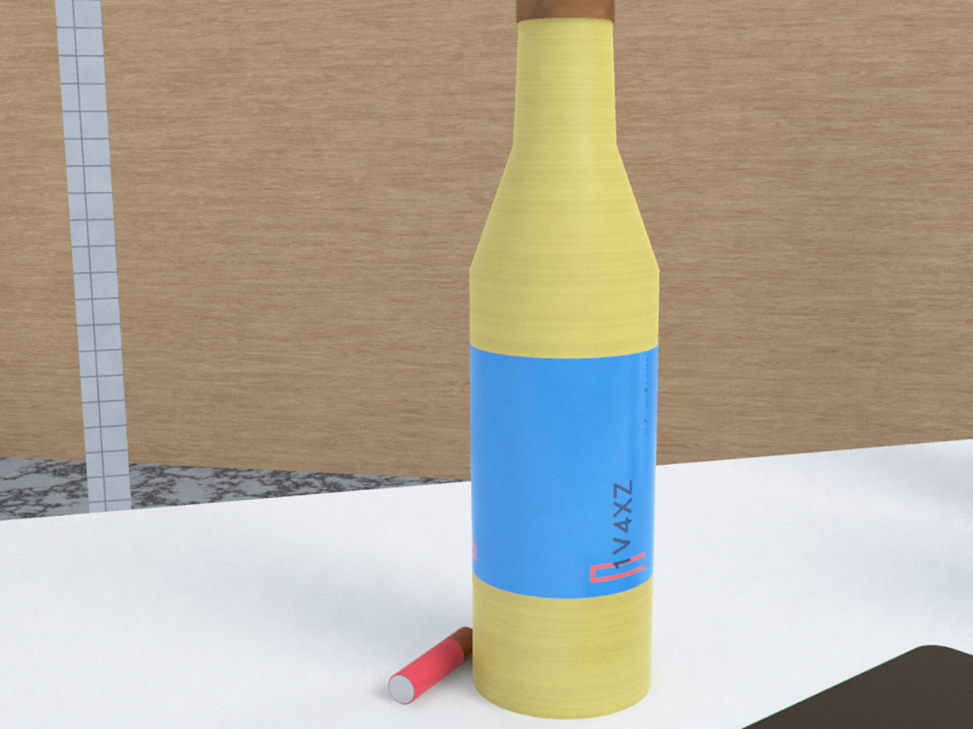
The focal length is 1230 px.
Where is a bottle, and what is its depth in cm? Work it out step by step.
Location: (563, 391)
Endpoints: (470, 359), (657, 359)
Size in the image = 657 - 470 = 187 px
Real size: about 5.8 cm
Distance from the camera = focal length * real size / size in the image = 1230 * 5.8 / 187 = 38.1 cm
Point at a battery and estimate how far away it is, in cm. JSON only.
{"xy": [431, 667], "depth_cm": 40.3}
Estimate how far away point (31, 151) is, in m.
3.572
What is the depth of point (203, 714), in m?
0.390
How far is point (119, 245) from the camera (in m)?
3.572
